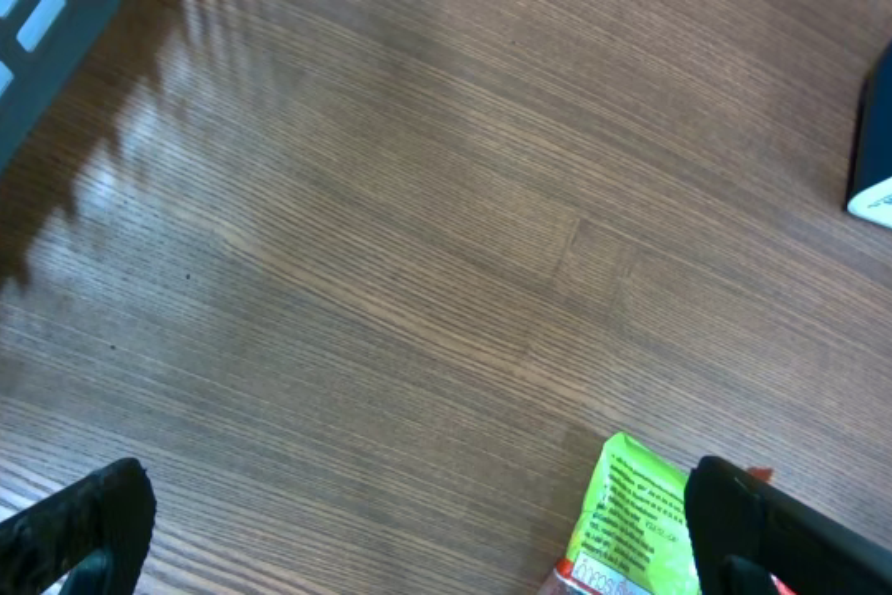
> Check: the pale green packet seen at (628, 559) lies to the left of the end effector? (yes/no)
no
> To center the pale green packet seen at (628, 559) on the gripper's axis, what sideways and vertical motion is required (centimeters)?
9.6 to the right, 14.8 down
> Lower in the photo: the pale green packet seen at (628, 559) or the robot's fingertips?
the pale green packet seen at (628, 559)
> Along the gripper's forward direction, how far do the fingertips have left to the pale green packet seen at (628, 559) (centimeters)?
10.0
